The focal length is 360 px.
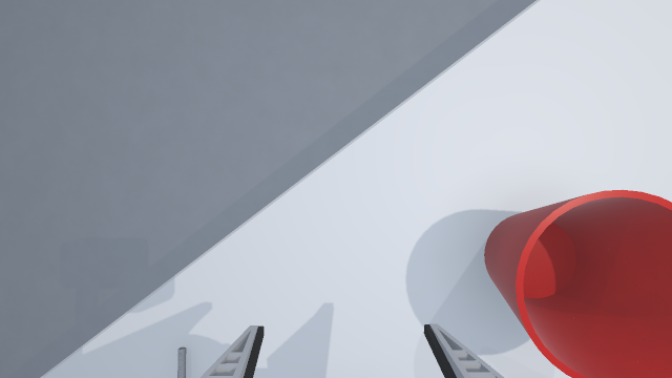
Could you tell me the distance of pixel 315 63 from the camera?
0.962 m

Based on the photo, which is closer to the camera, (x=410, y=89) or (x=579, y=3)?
(x=579, y=3)

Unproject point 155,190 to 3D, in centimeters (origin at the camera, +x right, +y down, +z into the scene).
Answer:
(-49.6, 0.4, 100.1)

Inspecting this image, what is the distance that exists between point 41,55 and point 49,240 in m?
0.538

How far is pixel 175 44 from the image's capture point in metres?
1.007

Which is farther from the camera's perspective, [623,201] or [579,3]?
[579,3]

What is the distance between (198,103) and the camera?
995mm

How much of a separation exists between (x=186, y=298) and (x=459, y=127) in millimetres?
228

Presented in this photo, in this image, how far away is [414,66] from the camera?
3.059 feet

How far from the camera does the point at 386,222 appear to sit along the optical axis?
0.250m

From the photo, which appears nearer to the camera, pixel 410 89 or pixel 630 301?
pixel 630 301

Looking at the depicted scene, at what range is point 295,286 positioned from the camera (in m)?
0.255

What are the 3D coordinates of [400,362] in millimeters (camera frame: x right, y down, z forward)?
(44, 118, 246)

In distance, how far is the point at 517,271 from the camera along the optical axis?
0.506 ft

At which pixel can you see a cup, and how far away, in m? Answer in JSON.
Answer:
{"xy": [591, 281], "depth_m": 0.215}

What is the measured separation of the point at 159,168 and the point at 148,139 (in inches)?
3.47

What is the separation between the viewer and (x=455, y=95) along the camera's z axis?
24.7cm

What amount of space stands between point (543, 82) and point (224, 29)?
3.103ft
